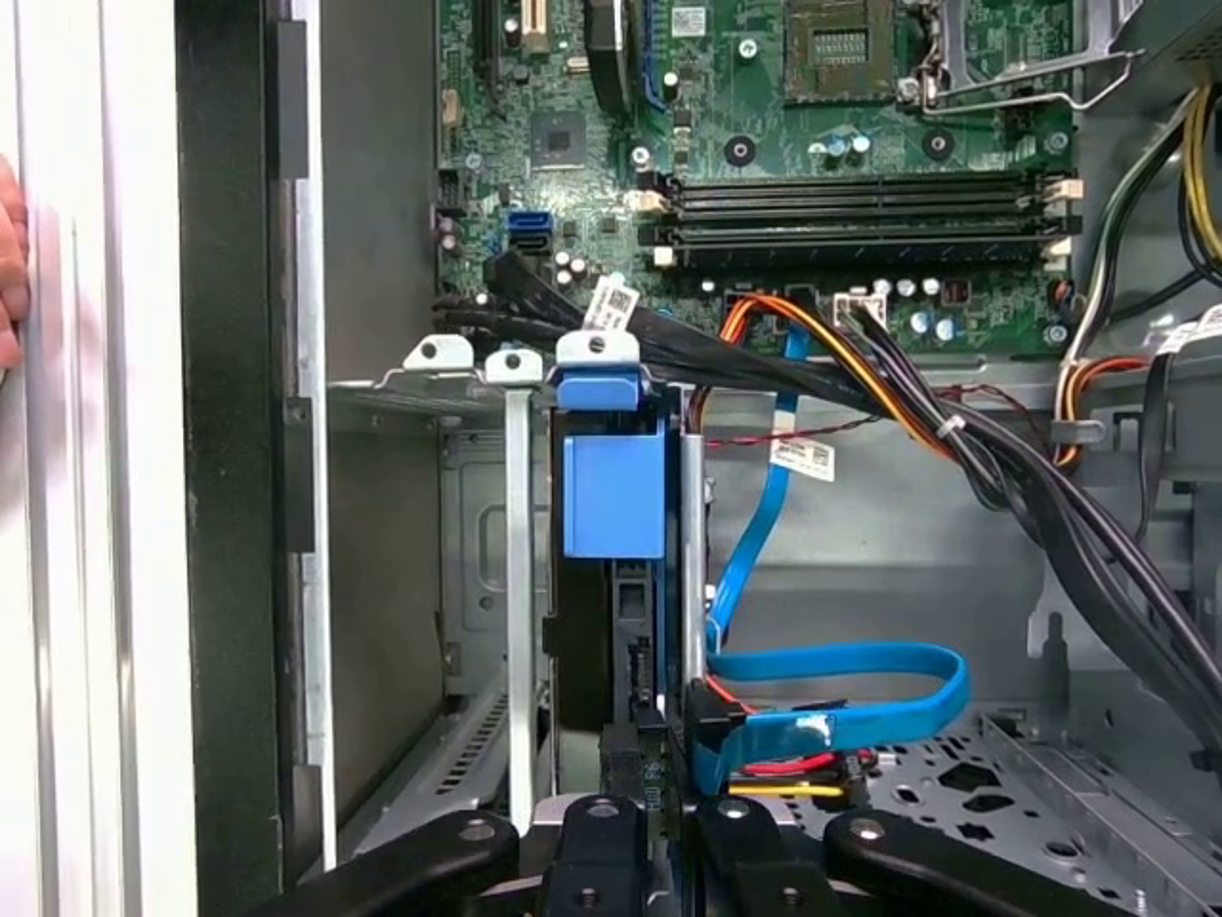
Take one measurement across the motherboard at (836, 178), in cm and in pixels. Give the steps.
Physical span ~ 24.0 cm
Edge pixels: (440, 178), (1074, 178)
Span in pixels = 1074 - 440 = 634 px
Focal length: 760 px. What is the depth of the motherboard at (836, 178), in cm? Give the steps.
Distance = focal length * physical span / span in pixels = 760 * 24.0 / 634 = 28.8 cm
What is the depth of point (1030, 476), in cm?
22.7
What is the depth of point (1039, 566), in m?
0.31
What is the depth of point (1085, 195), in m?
0.29
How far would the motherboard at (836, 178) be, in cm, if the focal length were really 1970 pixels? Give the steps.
Distance = focal length * physical span / span in pixels = 1970 * 24.0 / 634 = 74.6 cm
